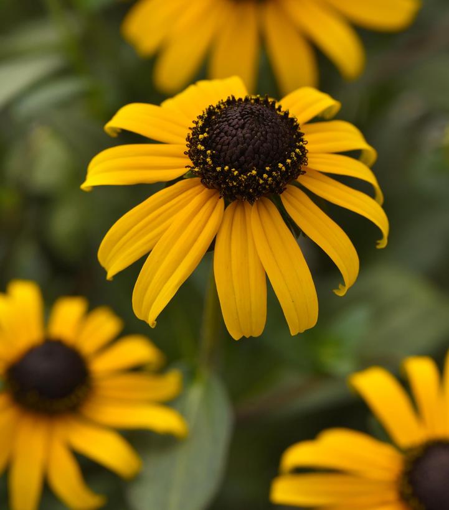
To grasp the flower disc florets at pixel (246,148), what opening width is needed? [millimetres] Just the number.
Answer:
18
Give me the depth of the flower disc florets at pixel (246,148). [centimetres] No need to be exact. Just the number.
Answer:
17
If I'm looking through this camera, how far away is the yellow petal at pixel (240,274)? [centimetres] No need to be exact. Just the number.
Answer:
17
